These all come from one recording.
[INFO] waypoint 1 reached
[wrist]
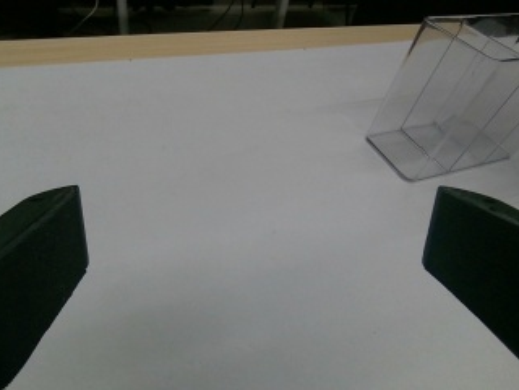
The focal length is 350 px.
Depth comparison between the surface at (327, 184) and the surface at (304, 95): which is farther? Checking the surface at (327, 184) against the surface at (304, 95), the farther from the camera turns out to be the surface at (304, 95).
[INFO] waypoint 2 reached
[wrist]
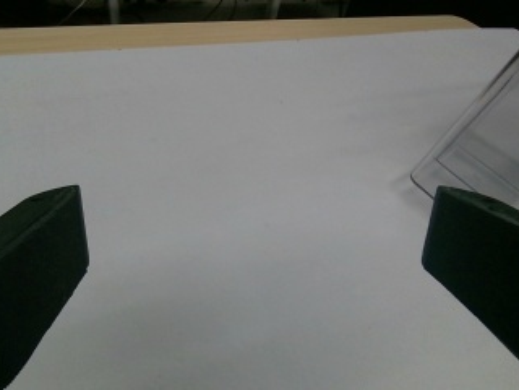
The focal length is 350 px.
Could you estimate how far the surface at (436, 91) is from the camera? From the viewpoint of this photo, the surface at (436, 91) is 38.3 cm away.
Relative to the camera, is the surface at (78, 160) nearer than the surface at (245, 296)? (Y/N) N.
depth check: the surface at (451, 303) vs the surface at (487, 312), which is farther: Comparing the surface at (451, 303) with the surface at (487, 312), the object at greater depth is the surface at (451, 303).
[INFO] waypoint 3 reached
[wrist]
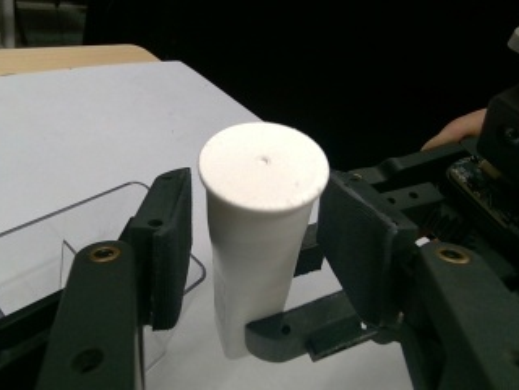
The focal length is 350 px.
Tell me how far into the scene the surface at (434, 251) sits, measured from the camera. Judging by eye, the surface at (434, 251) is 7.1 cm from the camera.
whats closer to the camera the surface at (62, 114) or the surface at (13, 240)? Checking the surface at (62, 114) against the surface at (13, 240), the one with less depth is the surface at (13, 240).
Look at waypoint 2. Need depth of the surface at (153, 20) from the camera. The camera sees the surface at (153, 20) at a depth of 165.3 cm.
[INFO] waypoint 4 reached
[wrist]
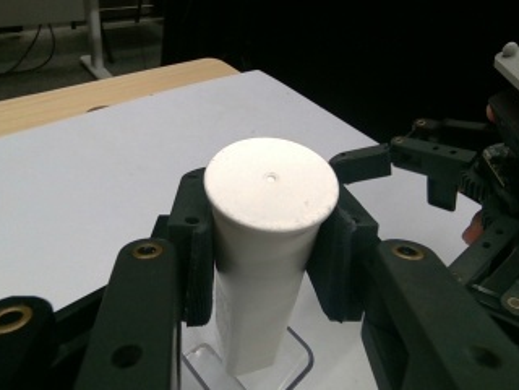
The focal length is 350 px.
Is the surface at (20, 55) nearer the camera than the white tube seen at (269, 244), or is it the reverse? From the camera's viewpoint, the closer of the surface at (20, 55) and the white tube seen at (269, 244) is the white tube seen at (269, 244).
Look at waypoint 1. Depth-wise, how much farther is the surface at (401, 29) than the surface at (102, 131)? Subtracting the depth of the surface at (102, 131) from that of the surface at (401, 29) gives 30.0 cm.
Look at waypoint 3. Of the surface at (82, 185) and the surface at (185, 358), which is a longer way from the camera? Comparing how far the surface at (82, 185) and the surface at (185, 358) are from the camera, the farther is the surface at (82, 185).
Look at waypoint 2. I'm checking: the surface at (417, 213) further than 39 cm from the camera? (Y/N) N.
